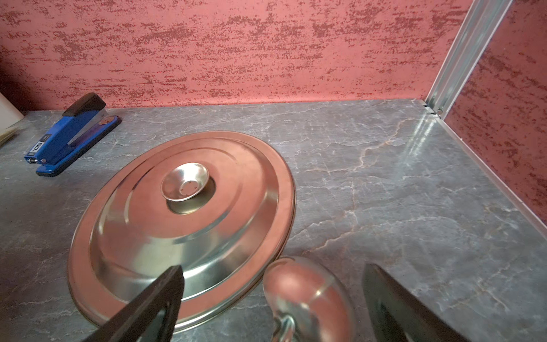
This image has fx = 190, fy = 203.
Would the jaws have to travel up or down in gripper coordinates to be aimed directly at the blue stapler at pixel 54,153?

down

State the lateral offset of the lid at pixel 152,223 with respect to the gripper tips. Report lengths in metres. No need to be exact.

0.13 m to the left

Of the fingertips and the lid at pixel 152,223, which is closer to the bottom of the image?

the fingertips

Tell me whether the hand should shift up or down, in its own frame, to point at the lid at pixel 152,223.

down

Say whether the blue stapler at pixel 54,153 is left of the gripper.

yep

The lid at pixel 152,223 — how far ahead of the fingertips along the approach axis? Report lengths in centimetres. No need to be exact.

10 cm

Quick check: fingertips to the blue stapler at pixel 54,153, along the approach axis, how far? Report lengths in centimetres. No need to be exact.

21 cm

